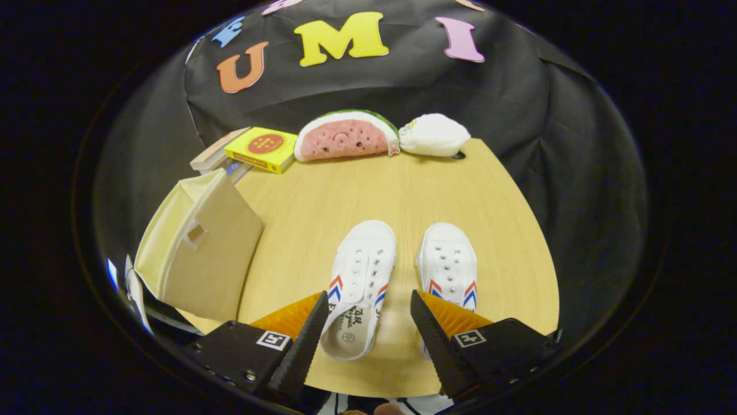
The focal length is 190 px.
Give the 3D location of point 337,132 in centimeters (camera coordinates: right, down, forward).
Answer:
(-9.5, -23.5, 43.4)

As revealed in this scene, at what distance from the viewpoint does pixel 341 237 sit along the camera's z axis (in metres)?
0.317

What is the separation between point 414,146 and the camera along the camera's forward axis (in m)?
0.451

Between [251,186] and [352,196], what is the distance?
333 mm

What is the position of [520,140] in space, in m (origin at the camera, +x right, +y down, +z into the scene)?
(0.678, -0.379, 0.589)

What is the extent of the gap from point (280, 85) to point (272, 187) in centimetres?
55.3

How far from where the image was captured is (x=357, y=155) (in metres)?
0.498

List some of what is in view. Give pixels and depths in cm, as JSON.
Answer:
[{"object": "yellow box", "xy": [262, 148], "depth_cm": 48.4}, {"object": "watermelon plush", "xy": [345, 138], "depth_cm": 44.6}, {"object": "small wooden bench", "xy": [403, 196], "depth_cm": 38.2}]

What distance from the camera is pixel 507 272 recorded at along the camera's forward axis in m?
0.230

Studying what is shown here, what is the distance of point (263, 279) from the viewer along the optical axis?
0.844 feet

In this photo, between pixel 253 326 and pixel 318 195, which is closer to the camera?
pixel 253 326

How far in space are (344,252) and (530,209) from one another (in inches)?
16.59

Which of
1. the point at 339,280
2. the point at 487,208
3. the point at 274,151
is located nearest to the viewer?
the point at 339,280

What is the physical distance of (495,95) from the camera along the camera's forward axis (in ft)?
1.524

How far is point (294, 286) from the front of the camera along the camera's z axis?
0.822 ft

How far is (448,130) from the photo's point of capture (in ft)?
1.325

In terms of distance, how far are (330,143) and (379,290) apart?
41.7 centimetres

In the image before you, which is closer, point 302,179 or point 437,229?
point 437,229
